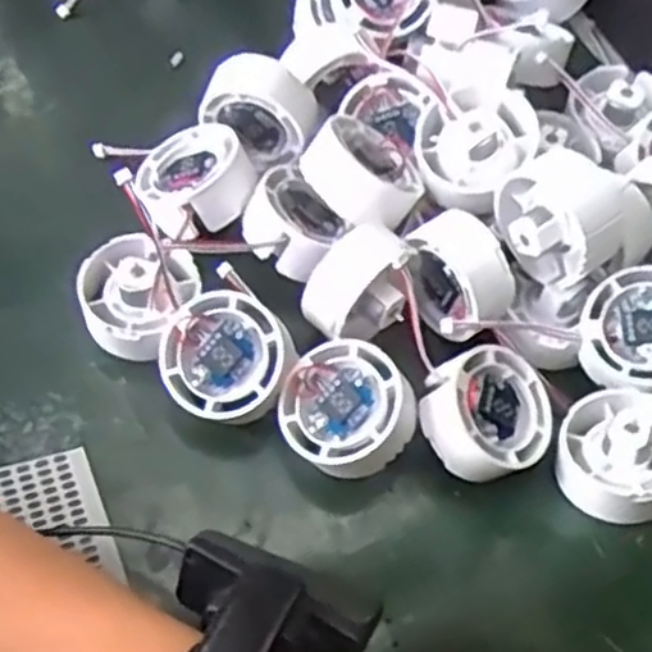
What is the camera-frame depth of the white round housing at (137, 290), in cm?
40.6
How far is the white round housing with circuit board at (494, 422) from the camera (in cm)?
38.5
